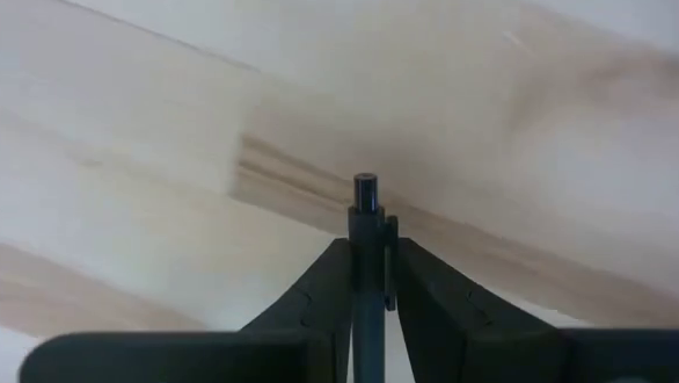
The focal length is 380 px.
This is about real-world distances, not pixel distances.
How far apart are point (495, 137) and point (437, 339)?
70 millimetres

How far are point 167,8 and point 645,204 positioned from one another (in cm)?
16.0

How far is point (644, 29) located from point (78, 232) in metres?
0.19

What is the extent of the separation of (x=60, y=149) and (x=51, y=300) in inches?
2.52

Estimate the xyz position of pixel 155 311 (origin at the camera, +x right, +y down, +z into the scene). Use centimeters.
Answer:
(-7.2, 4.7, 14.6)

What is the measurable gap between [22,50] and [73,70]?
17mm

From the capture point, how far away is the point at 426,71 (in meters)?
0.11

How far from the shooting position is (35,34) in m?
0.12

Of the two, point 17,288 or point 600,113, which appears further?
point 17,288

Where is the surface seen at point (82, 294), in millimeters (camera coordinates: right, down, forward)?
(-101, 40, 146)

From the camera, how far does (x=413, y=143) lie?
0.388 feet

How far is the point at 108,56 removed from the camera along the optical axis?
4.64 inches

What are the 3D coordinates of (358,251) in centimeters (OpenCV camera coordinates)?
(0.5, 1.6, 10.3)

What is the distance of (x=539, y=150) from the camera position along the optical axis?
4.55 inches

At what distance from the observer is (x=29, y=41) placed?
0.12 m

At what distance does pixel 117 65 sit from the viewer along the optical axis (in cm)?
11.8

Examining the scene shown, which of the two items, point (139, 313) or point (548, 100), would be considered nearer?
point (548, 100)

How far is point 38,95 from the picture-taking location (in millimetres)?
124

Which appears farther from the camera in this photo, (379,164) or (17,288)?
(17,288)

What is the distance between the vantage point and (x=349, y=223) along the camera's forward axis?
4.04 inches

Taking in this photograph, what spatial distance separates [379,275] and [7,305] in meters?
0.15
